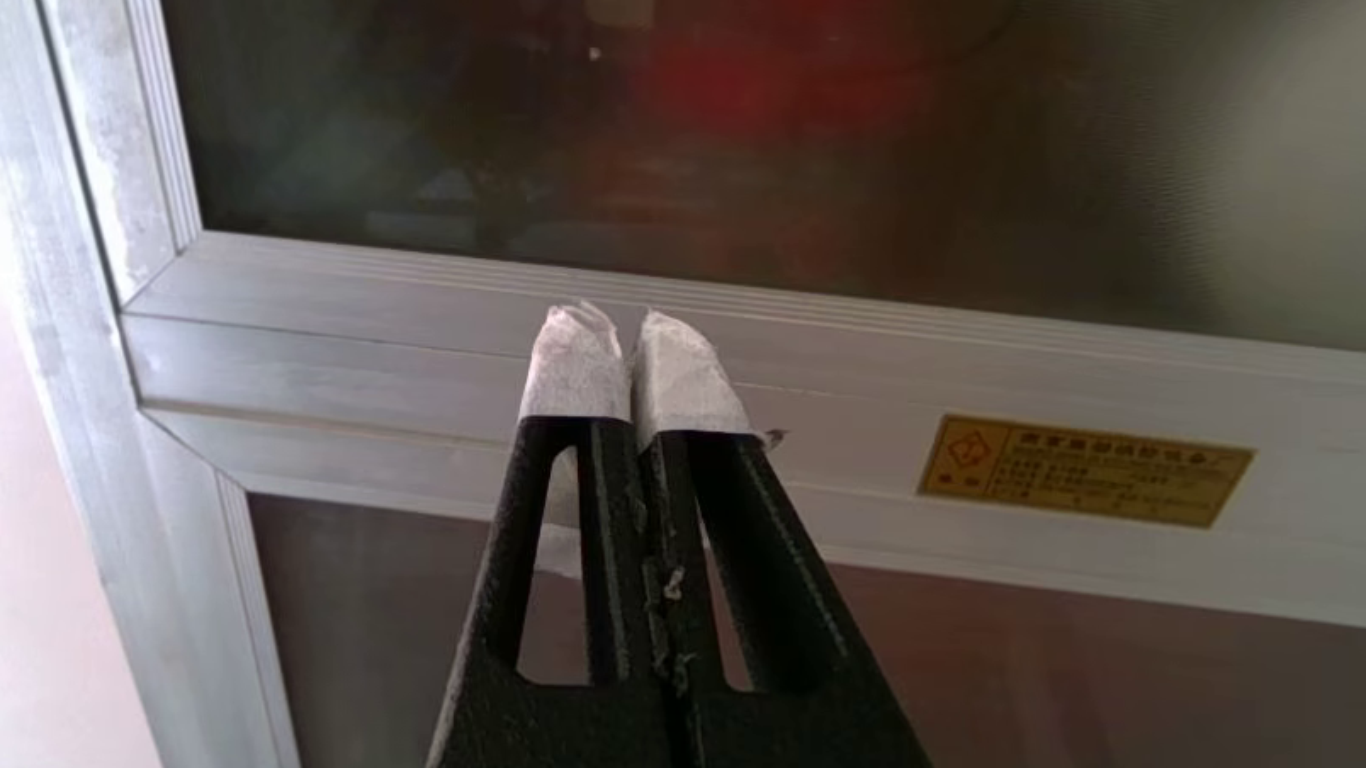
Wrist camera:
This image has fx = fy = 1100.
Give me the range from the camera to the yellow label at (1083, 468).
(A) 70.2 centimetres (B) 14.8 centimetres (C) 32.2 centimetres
C
